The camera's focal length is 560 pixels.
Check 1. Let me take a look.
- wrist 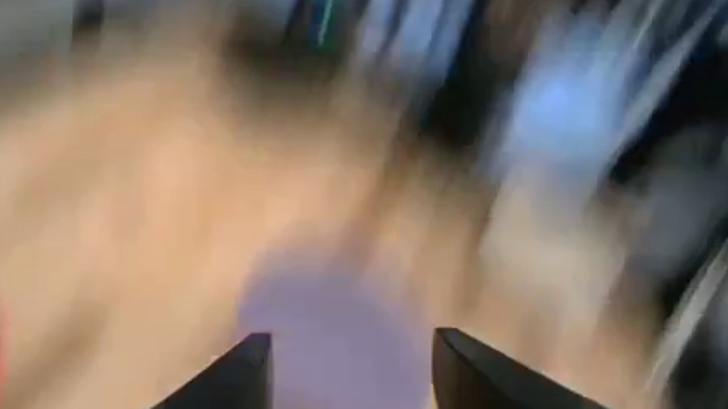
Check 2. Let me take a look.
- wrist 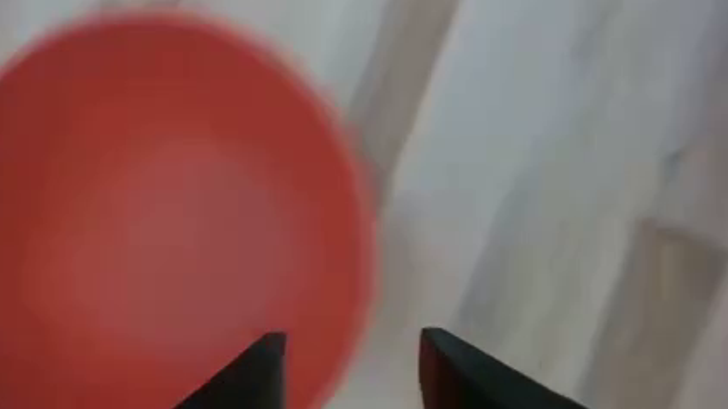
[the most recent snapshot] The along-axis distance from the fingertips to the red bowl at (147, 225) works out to 0.13 m.
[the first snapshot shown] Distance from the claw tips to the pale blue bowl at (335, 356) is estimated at 0.25 m.
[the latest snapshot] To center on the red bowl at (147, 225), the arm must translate left.
